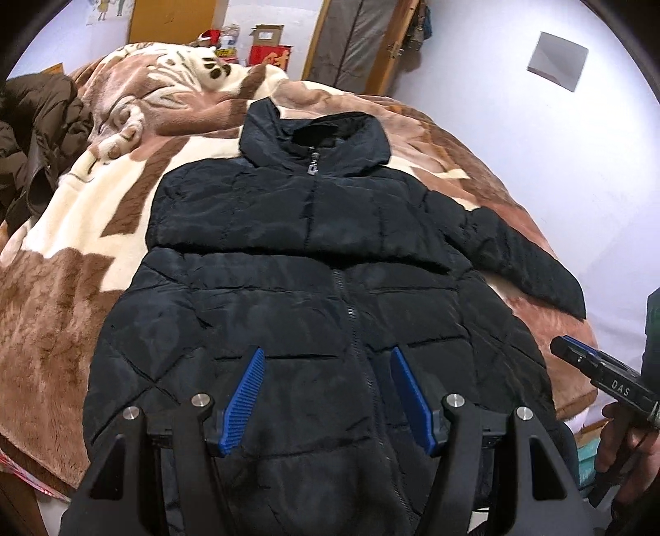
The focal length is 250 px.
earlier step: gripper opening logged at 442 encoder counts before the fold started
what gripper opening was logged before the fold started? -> 442 encoder counts
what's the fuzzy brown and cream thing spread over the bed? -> a plush blanket
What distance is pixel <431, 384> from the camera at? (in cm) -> 8.1
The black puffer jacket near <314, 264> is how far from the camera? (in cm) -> 28.8
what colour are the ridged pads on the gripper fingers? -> the ridged pads are blue.
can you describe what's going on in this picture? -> a dark puffer jacket is laid out on a bed covered with a fuzzy patterned blanket. gripper fingers with blue pads reach in from the bottom, and a hand is holding a similar device on the right. there are some boxes and other things in the background by the wall.
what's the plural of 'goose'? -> the plural of 'goose' is 'geese'.
